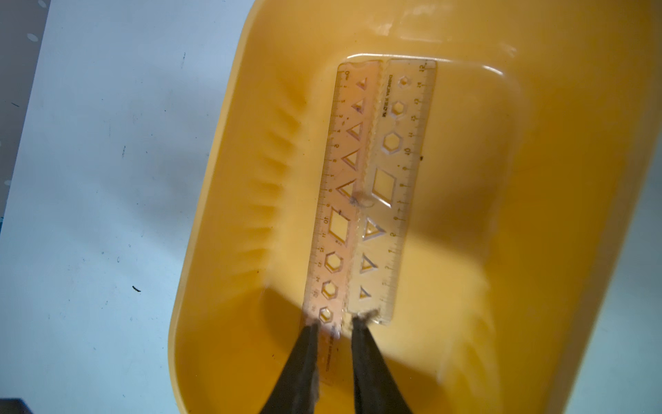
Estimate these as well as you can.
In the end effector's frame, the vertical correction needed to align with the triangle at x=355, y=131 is 6 cm up.
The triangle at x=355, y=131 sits 11 cm from the gripper's fingertips.
